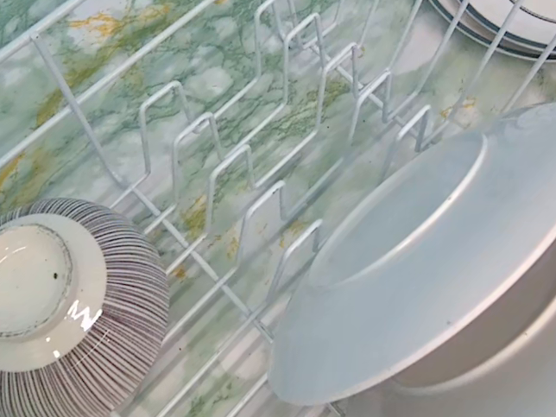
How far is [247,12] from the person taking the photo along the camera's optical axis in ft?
1.37

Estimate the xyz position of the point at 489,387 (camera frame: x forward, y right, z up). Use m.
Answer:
(0.204, 0.074, -0.058)

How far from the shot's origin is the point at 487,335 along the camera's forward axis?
0.21m

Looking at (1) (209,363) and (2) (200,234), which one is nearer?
(1) (209,363)

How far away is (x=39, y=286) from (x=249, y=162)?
15.3 centimetres

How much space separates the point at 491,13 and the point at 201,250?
10.10 inches

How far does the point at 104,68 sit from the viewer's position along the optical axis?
1.308ft

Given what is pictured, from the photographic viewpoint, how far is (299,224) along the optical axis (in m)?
0.36

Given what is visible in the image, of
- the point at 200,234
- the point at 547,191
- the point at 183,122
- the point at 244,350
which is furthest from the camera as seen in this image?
the point at 183,122

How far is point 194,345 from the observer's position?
0.33m

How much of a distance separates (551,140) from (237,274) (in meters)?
0.19

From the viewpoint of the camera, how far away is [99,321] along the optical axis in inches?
10.62

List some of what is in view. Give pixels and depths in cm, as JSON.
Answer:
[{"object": "striped bowl", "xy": [56, 314], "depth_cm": 25.4}]

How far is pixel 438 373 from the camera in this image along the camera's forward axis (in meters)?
0.22

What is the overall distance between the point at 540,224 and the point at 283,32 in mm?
269

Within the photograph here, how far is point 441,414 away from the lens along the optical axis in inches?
8.45

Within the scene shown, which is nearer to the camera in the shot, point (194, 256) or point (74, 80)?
point (194, 256)

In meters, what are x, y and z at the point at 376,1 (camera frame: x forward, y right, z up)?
(0.412, 0.071, 0.140)
